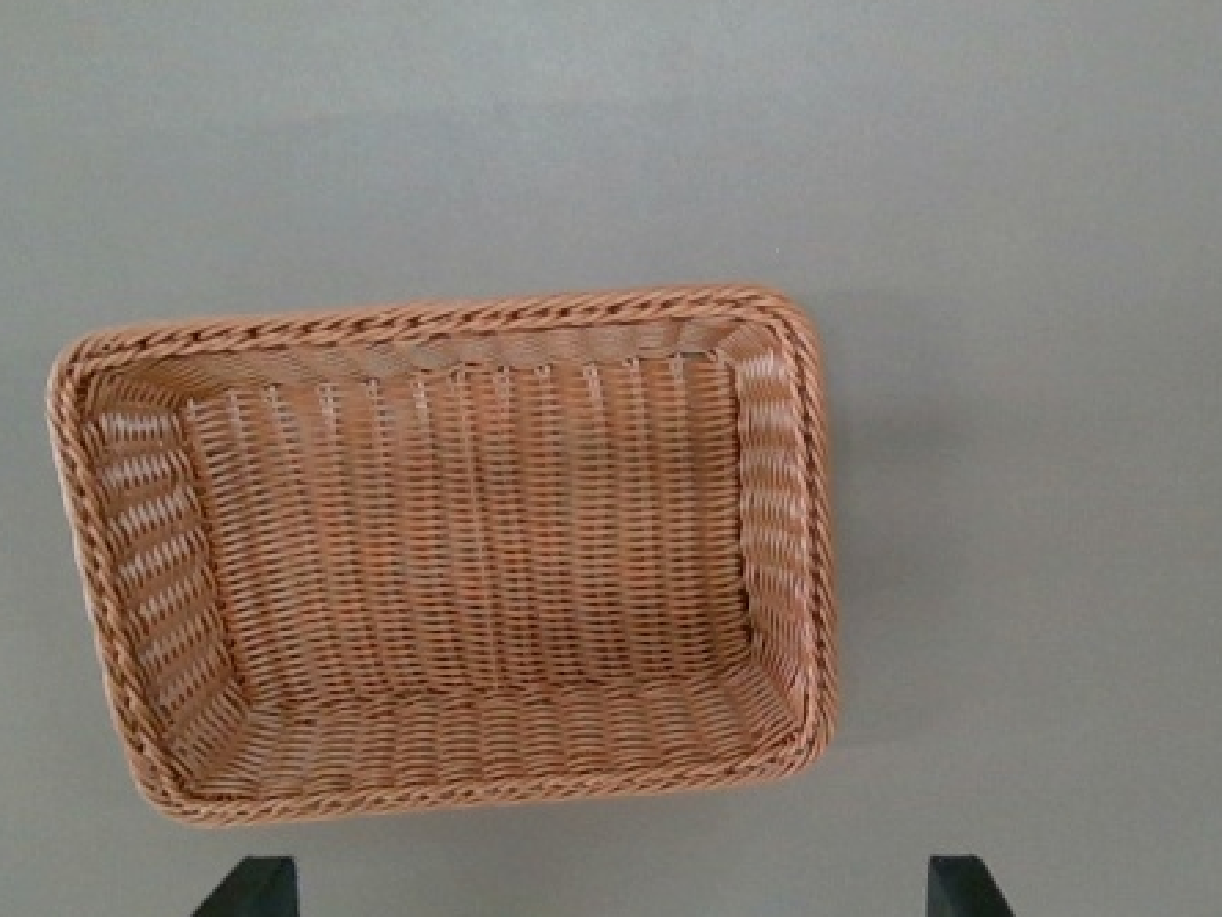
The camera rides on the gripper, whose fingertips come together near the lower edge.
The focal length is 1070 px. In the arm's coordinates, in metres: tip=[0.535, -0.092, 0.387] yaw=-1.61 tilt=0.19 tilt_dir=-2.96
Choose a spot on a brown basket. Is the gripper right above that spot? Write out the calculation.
Brown basket: at (499, 549)
Where the gripper would land: (630, 398)
Error right in the picture ≈ -0.070 m
Error up in the picture ≈ -0.077 m
Picture right, in the arm's axes = (cos(yaw), sin(yaw)) = (cos(-1.61), sin(-1.61)) = (-0.039, -0.999)
Picture up, in the arm's axes = (-sin(yaw), cos(yaw)) = (0.999, -0.039)
Move = error right × picture right + error up × picture up = -0.070 × (-0.039, -0.999) + (-0.077) × (0.999, -0.039) = (-0.074, 0.073) m
New position = tip + move = (0.535, -0.092) + (-0.074, 0.073) = (0.461, -0.019) m
Distance to move = √((-0.074)² + 0.073²) = 0.104 m
Lined up (within 0.02 m)? 0.104 ≥ 0.02, so no
